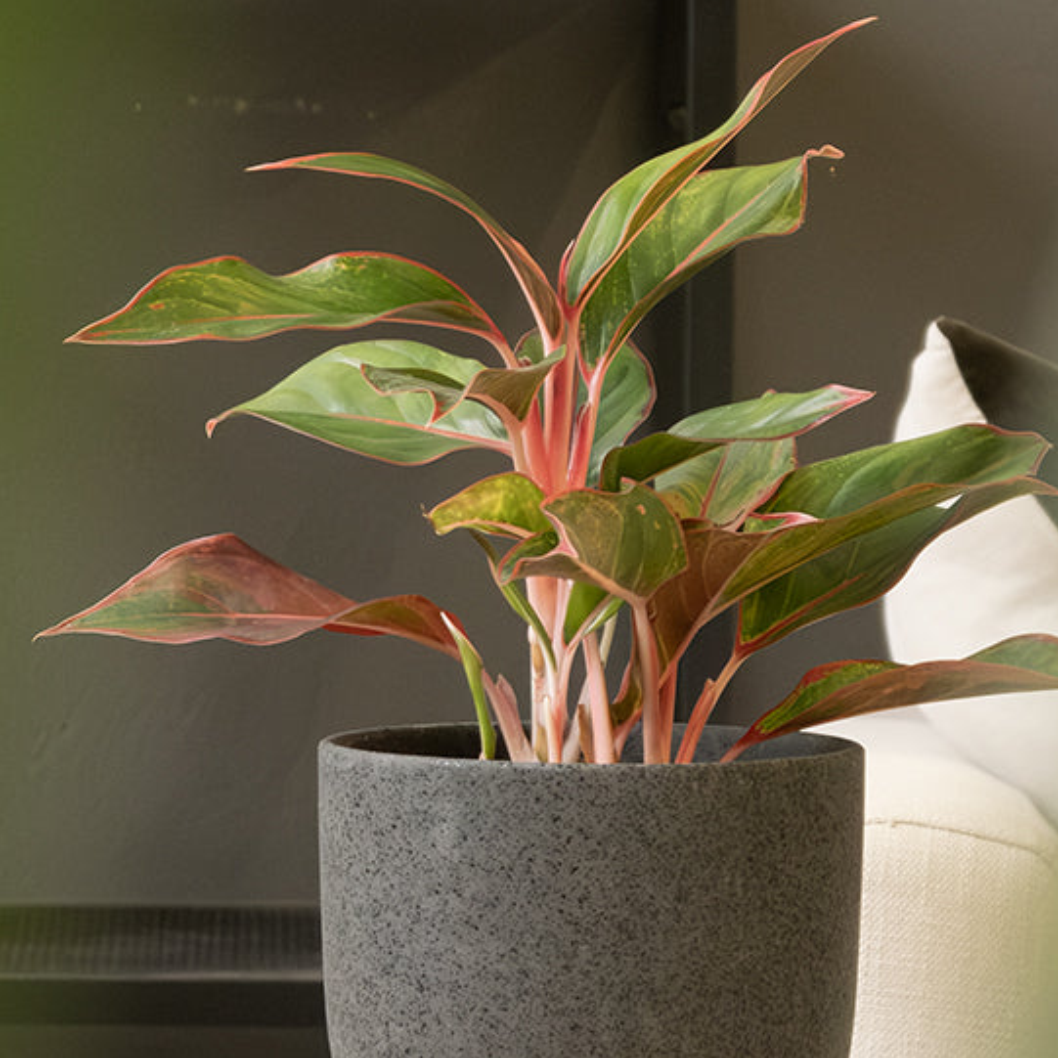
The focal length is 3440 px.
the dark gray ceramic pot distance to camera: 1.27 metres
